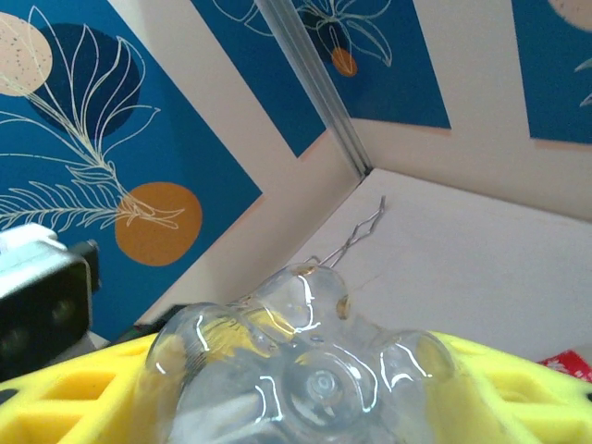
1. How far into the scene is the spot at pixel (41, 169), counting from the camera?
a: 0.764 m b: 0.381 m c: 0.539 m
c
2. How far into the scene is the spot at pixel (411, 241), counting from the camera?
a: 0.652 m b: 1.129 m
a
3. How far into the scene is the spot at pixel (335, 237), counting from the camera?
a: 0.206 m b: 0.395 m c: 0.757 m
c
